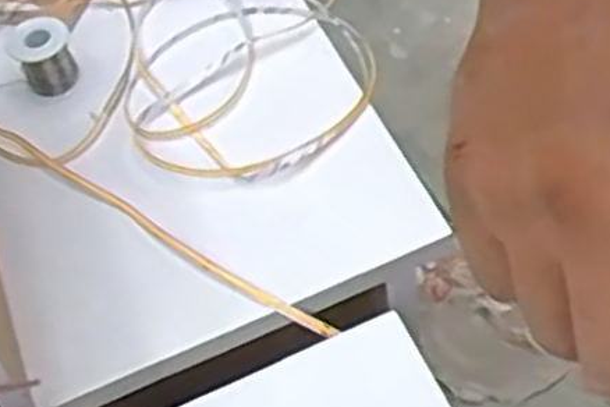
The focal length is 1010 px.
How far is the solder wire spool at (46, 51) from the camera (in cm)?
88.0
